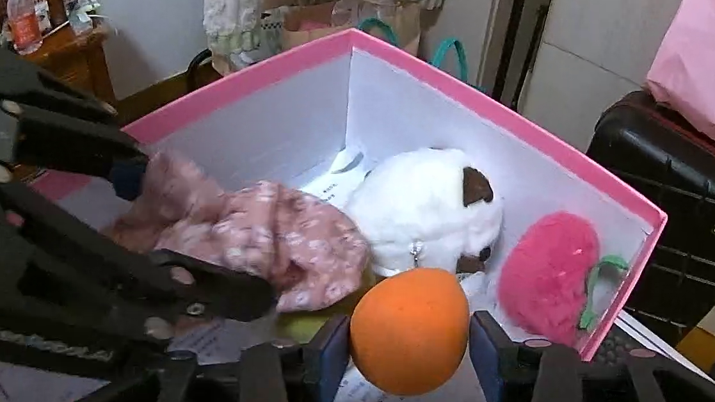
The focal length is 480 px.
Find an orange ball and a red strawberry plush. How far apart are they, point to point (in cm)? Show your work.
Orange ball: pixel (408, 329), depth: about 13.5 cm
Red strawberry plush: pixel (548, 265), depth: about 21.1 cm
Offset in the image plane: about 6.5 cm
Depth offset = 21.1 - 13.5 = 7.6 cm
Total distance = sqrt(offset in the image plane^2 + depth offset^2) = sqrt(6.5^2 + 7.6^2) = 10.0 cm
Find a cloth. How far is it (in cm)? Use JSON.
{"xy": [261, 233], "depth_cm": 16.2}
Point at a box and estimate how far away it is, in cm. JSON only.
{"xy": [625, 189], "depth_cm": 20.1}
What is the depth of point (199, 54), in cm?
136.9
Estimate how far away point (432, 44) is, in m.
1.200
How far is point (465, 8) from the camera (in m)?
1.093
